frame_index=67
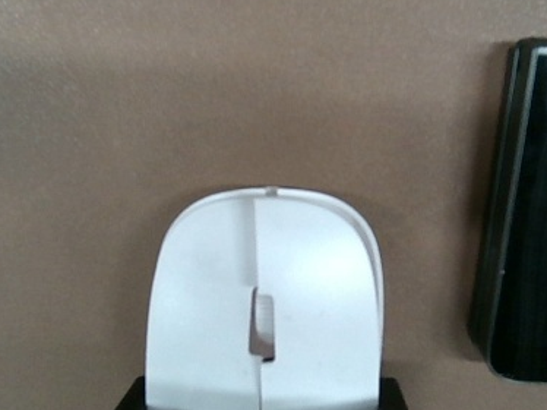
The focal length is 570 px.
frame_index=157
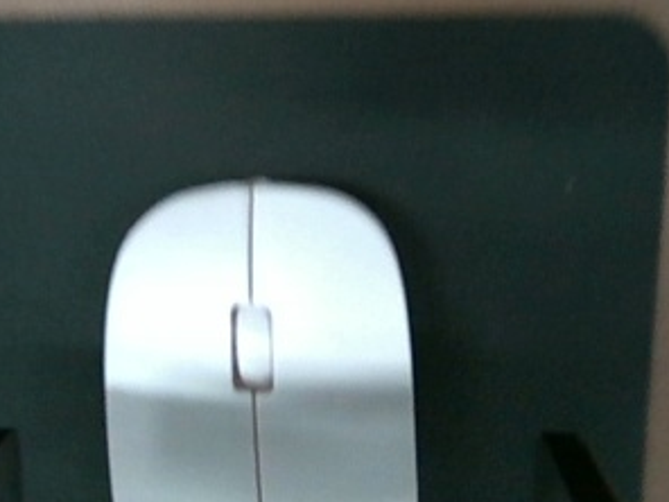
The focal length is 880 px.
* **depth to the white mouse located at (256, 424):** 16.8 centimeters.
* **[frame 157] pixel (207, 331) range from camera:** 16.4 centimeters.
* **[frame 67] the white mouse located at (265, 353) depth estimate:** 12.8 centimeters.
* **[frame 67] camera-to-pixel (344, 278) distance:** 12.5 centimeters.
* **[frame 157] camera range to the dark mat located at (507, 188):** 16.9 centimeters.
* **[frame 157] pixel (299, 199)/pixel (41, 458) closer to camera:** Pixel (299, 199).
